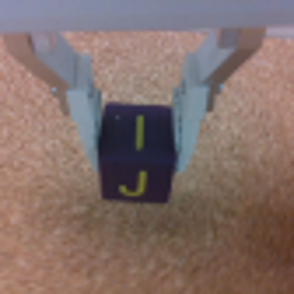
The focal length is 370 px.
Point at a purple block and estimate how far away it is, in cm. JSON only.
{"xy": [138, 155], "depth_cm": 17.5}
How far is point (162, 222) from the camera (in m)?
0.23
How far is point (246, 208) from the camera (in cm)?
23.6
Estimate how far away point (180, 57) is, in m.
0.33
